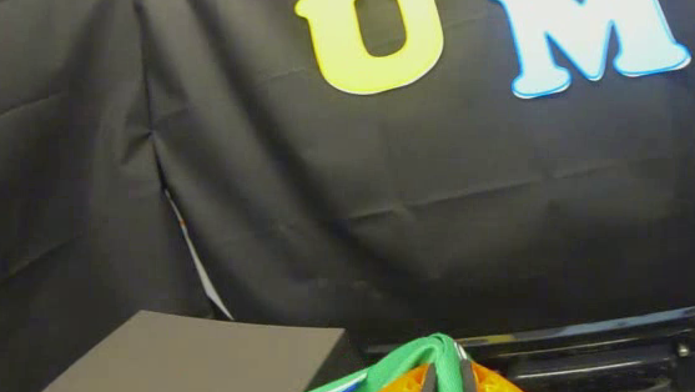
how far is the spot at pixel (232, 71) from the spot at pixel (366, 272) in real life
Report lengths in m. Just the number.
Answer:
0.657
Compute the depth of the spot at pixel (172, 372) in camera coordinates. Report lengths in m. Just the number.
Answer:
0.366
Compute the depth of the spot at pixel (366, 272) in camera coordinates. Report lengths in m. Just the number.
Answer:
0.993
